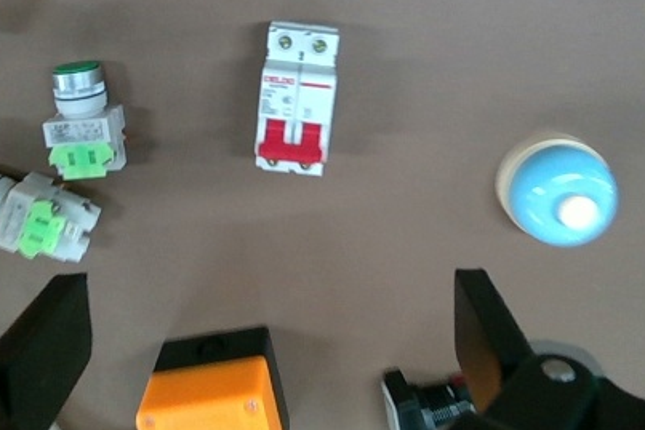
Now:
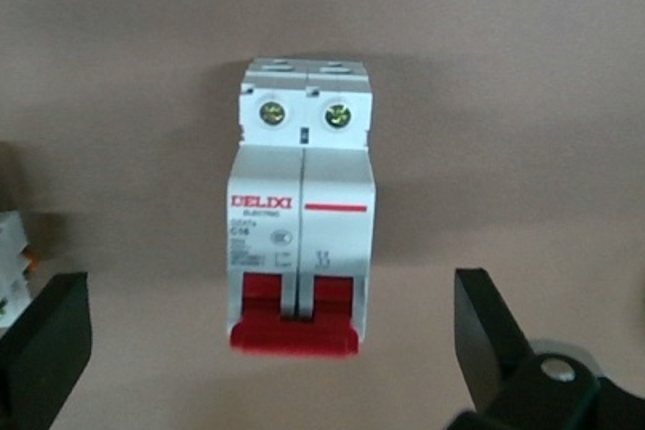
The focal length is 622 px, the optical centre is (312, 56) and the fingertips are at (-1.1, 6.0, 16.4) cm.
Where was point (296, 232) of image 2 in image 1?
[295, 97]
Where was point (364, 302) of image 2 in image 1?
[326, 138]
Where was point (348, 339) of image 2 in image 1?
[316, 154]
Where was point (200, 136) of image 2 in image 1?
[237, 64]
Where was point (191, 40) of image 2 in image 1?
[236, 10]
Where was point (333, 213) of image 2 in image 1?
[314, 88]
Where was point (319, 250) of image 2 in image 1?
[306, 108]
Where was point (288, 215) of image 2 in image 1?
[292, 88]
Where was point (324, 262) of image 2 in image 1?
[307, 115]
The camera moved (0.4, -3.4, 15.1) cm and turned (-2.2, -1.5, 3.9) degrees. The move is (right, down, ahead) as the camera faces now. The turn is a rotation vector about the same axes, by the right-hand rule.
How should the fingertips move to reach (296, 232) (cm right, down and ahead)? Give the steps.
In image 1: (295, 97)
Lens distortion: small
With the camera's turn undone = (295, 97) rotated by (2.2, 1.5, -3.9) degrees = (313, 74)
Disparity in y = 74 - 232 = -158 px
Pixels from centre = 74 - 56 = 18 px
Depth = (focal length * move down - pixels from centre * move ahead) / disparity = (622 * (-3.4) - 18 * 15.1) / (-158) = (-2114.8 - 271.8) / (-158) = -2386.6 / (-158) = 15.1 cm
Right of the camera = (x - centre x) * depth / focal length = (296 - 312) * 15.1 / 622 = -0.4 cm
Down from the camera = (y - centre y) * depth / focal length = (232 - 56) * 15.1 / 622 = 4.3 cm
Offset = (right, down, depth) - fingertips = (-0.4, 4.3, 15.1) - (-1.1, 6.0, 16.4) = (0.7, -1.7, -1.3) cm
Between the fingers? no
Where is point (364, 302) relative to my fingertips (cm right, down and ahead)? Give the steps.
In image 1: (326, 138)
Lens distortion: small
With the camera's turn undone = (326, 138) rotated by (2.2, 1.5, -3.9) degrees = (347, 112)
Disparity in y = 112 - 302 = -190 px
Pixels from centre = 112 - 56 = 56 px
Depth = (focal length * move down - pixels from centre * move ahead) / disparity = (622 * (-3.4) - 56 * 15.1) / (-190) = (-2114.8 - 845.6) / (-190) = -2960.4 / (-190) = 15.6 cm
Right of the camera = (x - centre x) * depth / focal length = (364 - 312) * 15.6 / 622 = 1.3 cm
Down from the camera = (y - centre y) * depth / focal length = (302 - 56) * 15.6 / 622 = 6.2 cm
Offset = (right, down, depth) - fingertips = (1.3, 6.2, 15.6) - (-1.1, 6.0, 16.4) = (2.4, 0.2, -0.8) cm
Between the fingers? maybe
